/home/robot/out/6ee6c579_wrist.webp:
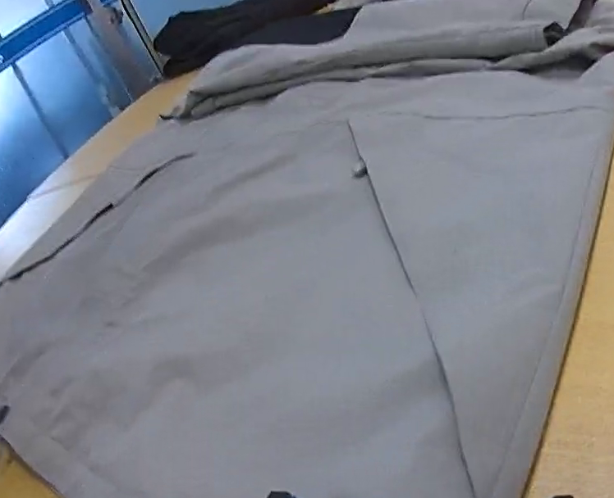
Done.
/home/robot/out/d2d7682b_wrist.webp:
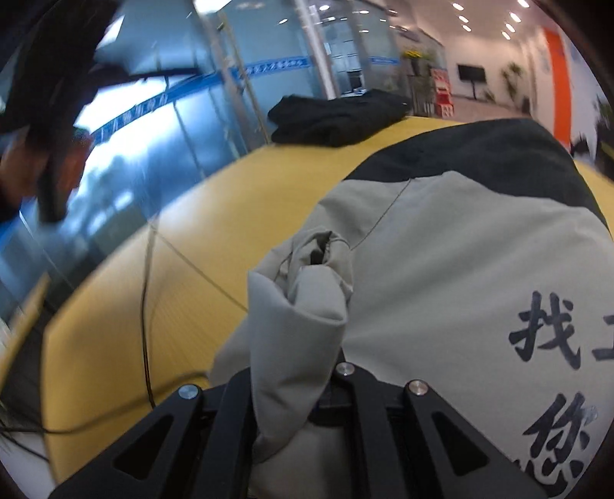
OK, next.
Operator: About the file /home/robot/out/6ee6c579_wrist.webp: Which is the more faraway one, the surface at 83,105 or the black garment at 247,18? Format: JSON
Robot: {"estimate": "surface at 83,105"}
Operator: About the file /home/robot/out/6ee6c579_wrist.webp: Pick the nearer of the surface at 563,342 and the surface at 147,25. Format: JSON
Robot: {"estimate": "surface at 563,342"}
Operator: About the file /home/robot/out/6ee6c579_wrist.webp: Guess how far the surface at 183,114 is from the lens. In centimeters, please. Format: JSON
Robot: {"estimate_cm": 58.5}
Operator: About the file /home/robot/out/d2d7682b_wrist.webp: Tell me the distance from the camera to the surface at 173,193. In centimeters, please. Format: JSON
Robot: {"estimate_cm": 129.4}
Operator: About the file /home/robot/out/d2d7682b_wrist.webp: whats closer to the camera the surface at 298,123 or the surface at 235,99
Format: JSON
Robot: {"estimate": "surface at 298,123"}
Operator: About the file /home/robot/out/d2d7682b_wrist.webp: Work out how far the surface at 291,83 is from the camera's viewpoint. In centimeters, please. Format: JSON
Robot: {"estimate_cm": 151.8}
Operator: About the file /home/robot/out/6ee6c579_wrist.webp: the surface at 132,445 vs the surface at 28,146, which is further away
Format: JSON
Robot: {"estimate": "surface at 28,146"}
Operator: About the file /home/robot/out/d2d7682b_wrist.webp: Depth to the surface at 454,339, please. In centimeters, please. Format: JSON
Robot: {"estimate_cm": 9.4}
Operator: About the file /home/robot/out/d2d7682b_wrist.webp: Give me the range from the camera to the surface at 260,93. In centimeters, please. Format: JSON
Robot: {"estimate_cm": 137.3}
